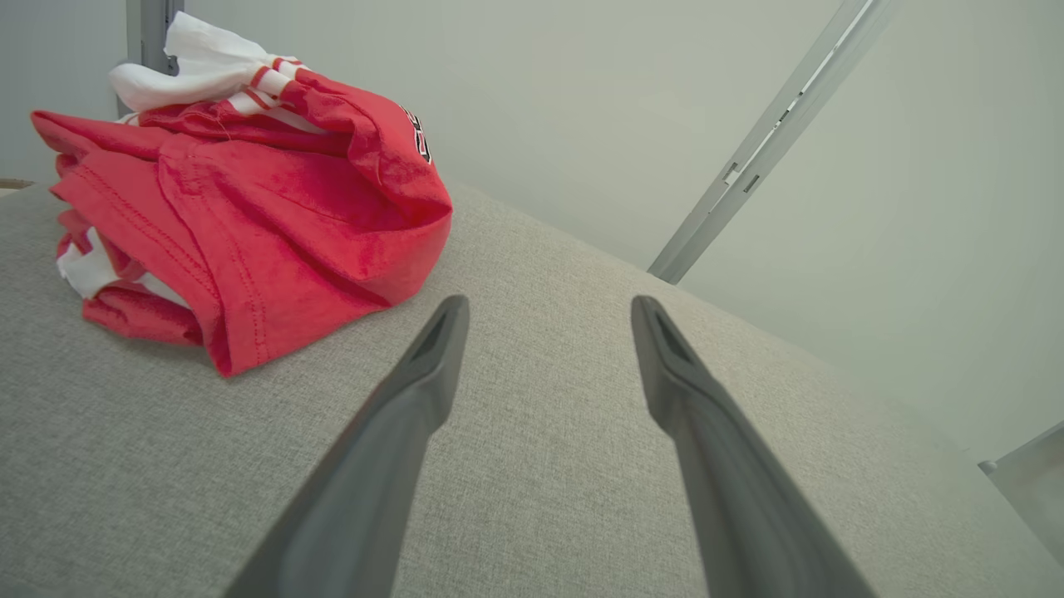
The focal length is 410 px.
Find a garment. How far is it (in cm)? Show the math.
Position in the image: (249, 208)
Endpoints: (166, 38), (307, 345)
Size in pixels = sqrt((307 - 166)^2 + (345 - 38)^2) = 338 px
True size ≈ 18.6 cm
Distance = focal length * true size / size in pixels = 410 * 18.6 / 338 = 22.6 cm
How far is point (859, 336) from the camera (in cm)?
85.9
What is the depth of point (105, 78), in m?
0.541
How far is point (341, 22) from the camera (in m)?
0.641
